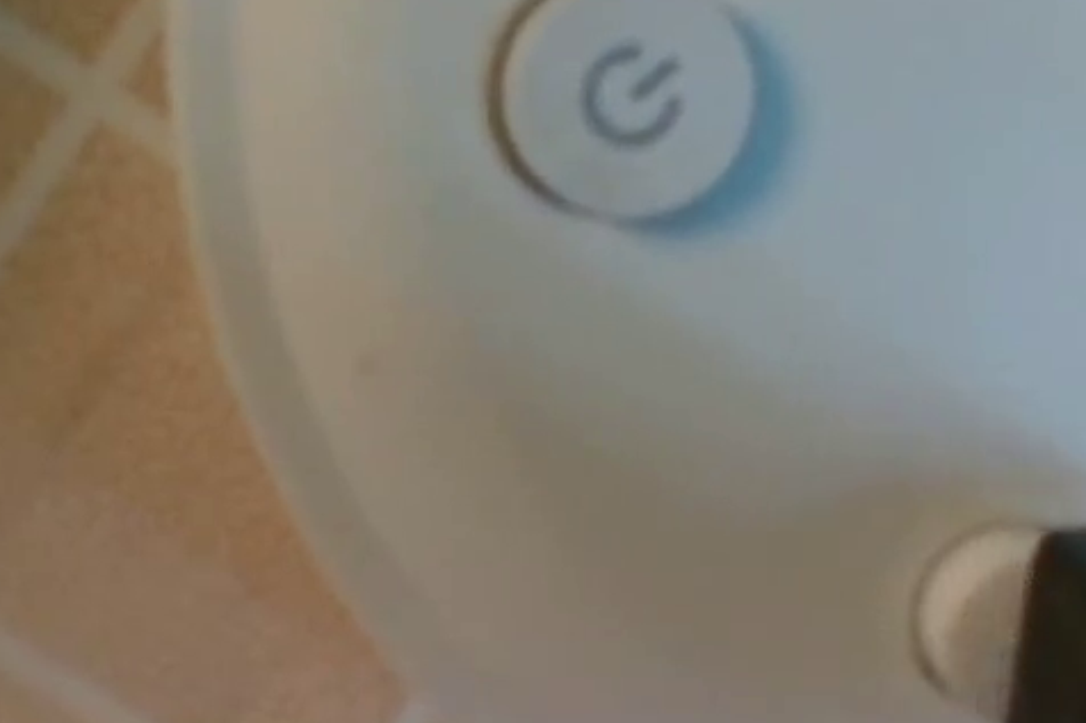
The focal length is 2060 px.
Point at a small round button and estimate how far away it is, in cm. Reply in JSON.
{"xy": [968, 612], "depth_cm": 12.6}
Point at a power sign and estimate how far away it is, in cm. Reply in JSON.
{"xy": [626, 90], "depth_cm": 11.9}
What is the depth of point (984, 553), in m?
0.126
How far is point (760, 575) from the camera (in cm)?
12.6
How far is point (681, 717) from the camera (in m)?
0.129
